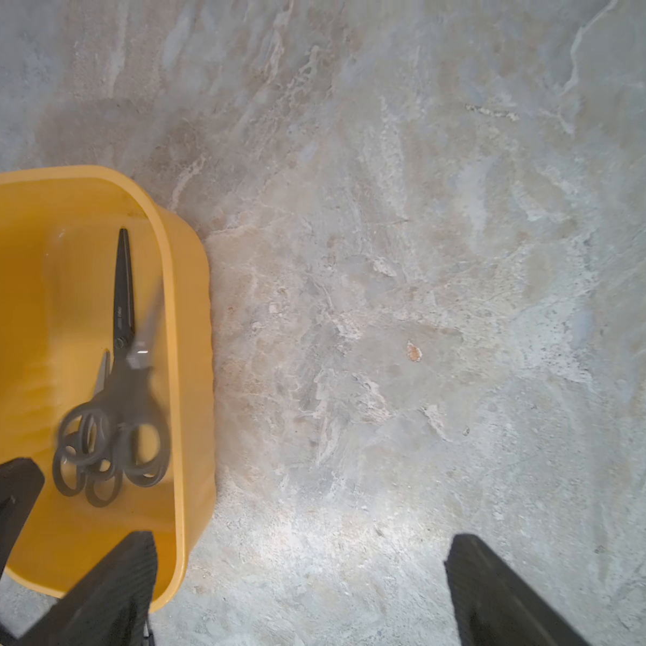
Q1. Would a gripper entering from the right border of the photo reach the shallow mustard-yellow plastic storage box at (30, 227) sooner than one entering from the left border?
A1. No

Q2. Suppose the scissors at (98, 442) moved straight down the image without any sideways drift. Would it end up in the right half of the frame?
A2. No

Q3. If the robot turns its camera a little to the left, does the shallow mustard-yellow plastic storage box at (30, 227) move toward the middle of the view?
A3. Yes

